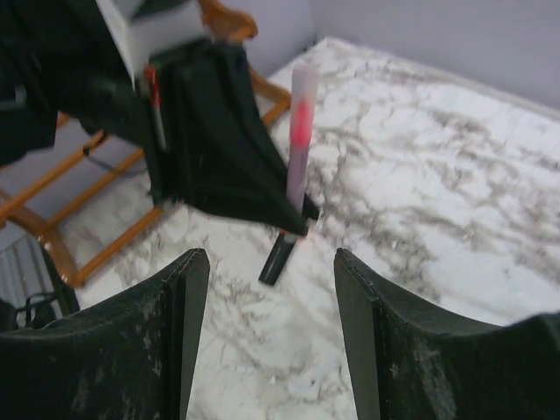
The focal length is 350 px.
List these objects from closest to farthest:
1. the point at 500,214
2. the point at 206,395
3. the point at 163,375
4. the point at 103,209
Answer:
1. the point at 163,375
2. the point at 206,395
3. the point at 500,214
4. the point at 103,209

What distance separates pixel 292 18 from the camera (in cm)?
76.4

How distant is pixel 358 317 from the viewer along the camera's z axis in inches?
3.85

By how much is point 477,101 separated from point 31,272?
81.2cm

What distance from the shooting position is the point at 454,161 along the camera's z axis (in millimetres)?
495

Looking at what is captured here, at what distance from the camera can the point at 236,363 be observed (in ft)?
1.363

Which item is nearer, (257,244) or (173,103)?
(173,103)

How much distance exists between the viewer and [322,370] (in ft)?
1.259

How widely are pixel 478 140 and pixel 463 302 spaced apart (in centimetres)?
25.6

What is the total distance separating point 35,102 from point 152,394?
0.216 metres

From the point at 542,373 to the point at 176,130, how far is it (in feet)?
0.629

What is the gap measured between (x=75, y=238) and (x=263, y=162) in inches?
21.39

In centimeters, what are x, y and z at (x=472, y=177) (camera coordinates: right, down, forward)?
(26.6, -4.4, 47.0)

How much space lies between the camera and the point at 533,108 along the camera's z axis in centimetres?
51.0

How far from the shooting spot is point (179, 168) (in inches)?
8.38

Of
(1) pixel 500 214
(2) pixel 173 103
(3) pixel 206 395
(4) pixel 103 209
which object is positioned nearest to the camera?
(2) pixel 173 103

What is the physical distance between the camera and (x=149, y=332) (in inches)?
3.34

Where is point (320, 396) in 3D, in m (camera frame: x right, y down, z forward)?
(0.044, 0.202, 0.369)

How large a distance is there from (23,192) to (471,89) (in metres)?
0.700

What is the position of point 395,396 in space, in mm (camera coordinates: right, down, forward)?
(24, 38, 70)

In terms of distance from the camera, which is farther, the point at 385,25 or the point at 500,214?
the point at 385,25

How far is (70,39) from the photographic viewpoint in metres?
0.205

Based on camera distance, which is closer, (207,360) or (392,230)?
(207,360)
